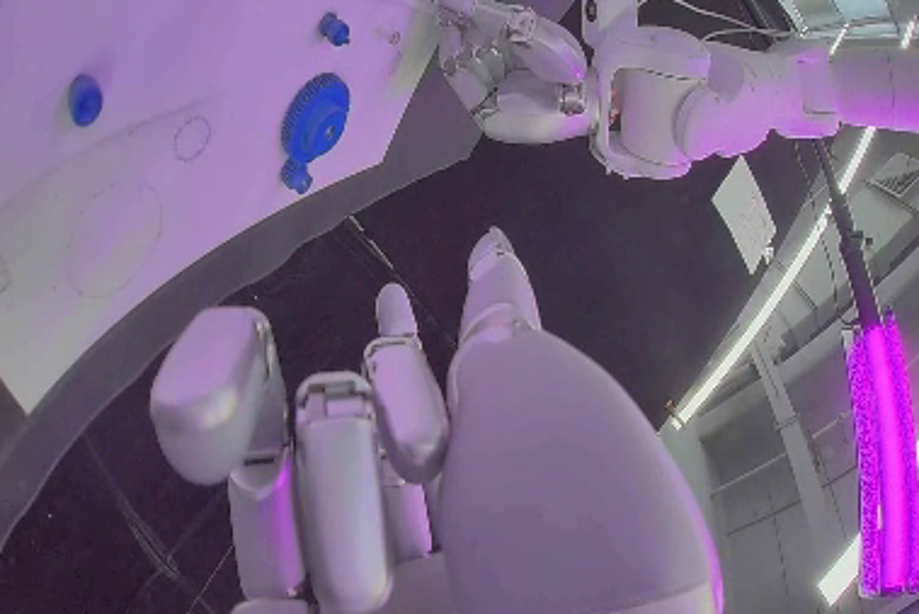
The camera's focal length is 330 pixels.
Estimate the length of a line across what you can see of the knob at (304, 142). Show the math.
Actual size: about 7.7 cm
Opposite edges: (284, 183), (337, 77)
Size in pixels = sqrt((337 - 284)^2 + (183 - 77)^2) = 119 px
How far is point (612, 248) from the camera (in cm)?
99.2
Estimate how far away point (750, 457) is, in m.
2.40
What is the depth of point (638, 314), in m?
1.03
